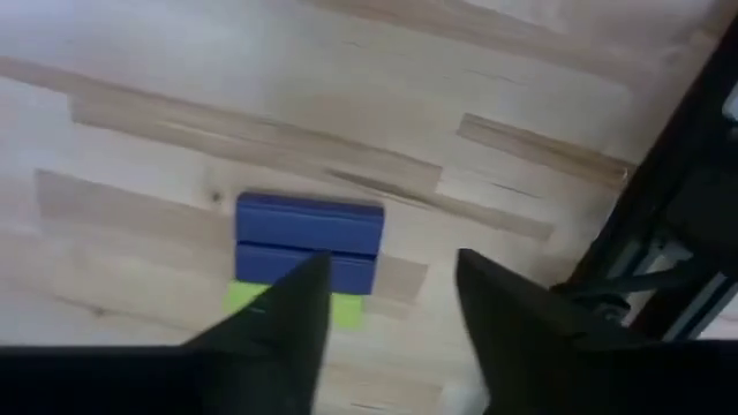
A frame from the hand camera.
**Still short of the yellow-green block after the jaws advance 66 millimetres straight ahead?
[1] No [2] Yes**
[2] Yes

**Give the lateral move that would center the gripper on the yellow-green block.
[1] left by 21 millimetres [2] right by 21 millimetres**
[1] left by 21 millimetres

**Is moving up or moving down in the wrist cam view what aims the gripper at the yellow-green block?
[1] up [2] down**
[2] down

